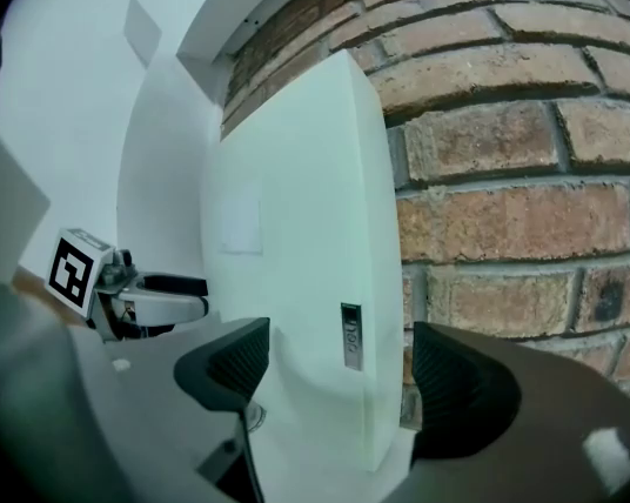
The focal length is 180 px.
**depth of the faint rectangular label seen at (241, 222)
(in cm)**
12.1

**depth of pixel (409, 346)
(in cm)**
11.1

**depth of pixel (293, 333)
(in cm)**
9.6

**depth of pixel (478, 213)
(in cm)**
8.3

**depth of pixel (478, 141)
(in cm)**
7.3

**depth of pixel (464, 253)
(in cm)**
9.3

